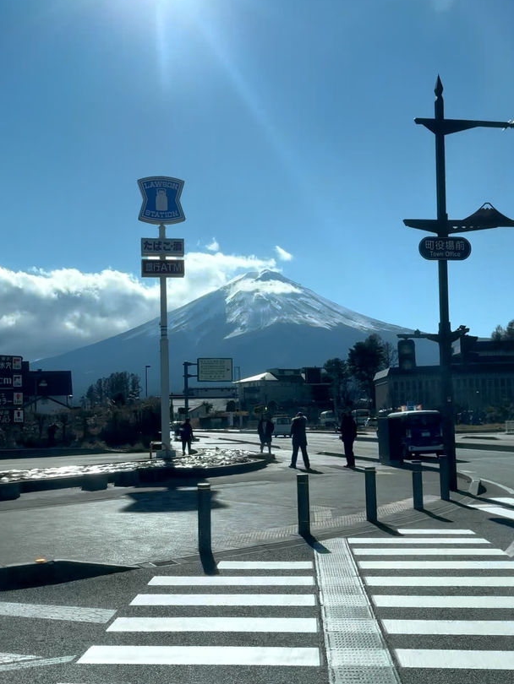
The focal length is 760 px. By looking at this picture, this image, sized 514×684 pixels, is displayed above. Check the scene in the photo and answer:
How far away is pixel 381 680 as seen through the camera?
4.95 metres

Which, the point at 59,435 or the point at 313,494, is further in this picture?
the point at 59,435

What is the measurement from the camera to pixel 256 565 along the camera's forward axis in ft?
28.3

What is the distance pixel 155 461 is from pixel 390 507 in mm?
11723

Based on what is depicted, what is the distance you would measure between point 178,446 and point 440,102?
28.3m

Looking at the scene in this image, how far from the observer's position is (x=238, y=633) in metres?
6.03

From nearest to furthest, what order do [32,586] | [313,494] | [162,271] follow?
1. [32,586]
2. [313,494]
3. [162,271]

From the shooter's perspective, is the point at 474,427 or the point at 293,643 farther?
the point at 474,427

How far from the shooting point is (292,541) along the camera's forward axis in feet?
32.6

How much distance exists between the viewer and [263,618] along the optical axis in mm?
6467

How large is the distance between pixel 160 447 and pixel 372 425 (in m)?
47.4

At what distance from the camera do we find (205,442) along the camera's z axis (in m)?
45.1

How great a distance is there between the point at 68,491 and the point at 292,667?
12621 mm

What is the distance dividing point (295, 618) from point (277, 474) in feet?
45.8

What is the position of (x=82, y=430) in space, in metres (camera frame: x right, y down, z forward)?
(-10.74, 5.43, 46.84)

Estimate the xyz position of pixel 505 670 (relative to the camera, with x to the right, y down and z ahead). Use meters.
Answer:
(1.68, 2.22, 5.13)

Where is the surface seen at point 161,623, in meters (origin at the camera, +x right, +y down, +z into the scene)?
(-0.80, 2.36, 6.37)

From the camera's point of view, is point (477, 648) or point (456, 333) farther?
point (456, 333)

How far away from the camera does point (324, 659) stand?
5.37 metres

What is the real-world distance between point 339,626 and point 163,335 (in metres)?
20.2

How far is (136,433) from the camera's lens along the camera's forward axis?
45.6 meters

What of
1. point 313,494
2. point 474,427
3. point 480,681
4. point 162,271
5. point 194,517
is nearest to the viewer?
point 480,681

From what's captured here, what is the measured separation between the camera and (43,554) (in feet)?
29.4
